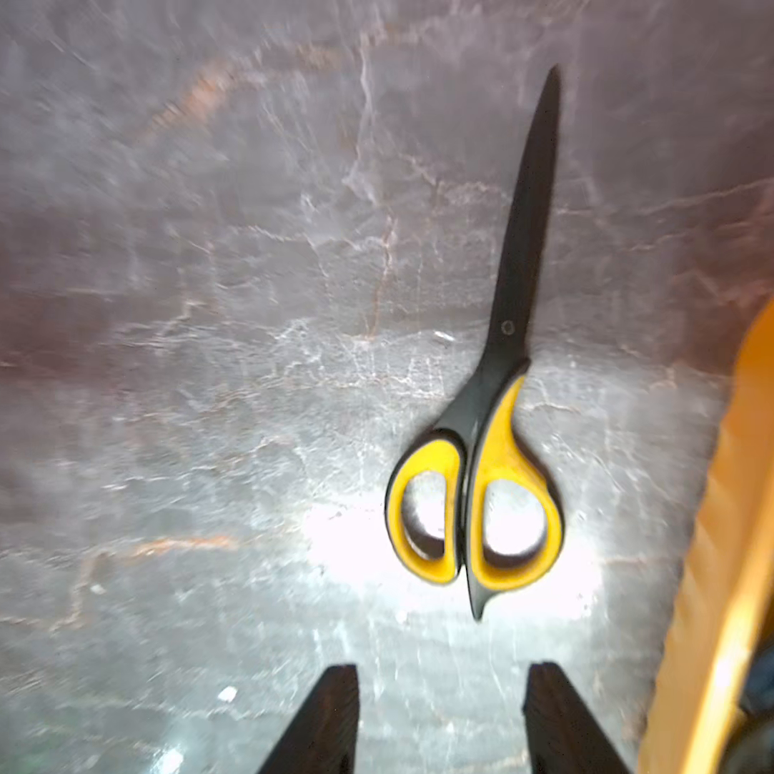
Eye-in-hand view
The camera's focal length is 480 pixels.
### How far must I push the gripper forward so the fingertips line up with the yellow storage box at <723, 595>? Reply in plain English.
Close to 1.0 inches.

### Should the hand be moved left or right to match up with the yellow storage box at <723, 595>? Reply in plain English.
Right for the yellow storage box at <723, 595>.

